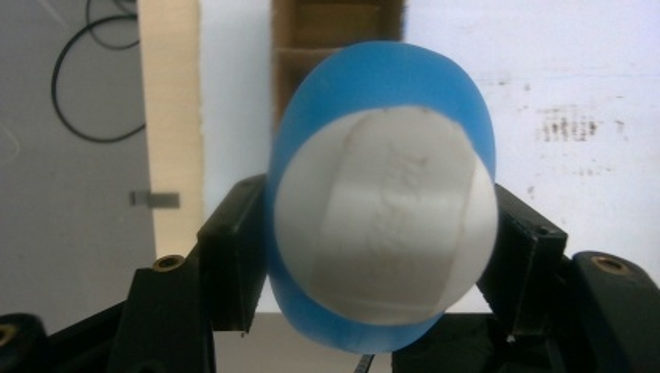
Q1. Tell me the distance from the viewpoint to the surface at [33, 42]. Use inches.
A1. 41.7 inches

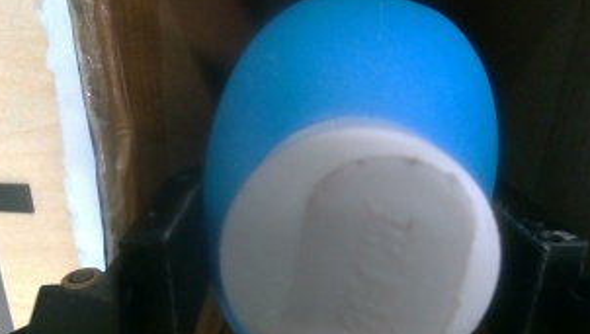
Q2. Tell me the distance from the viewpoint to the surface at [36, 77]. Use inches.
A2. 10.5 inches

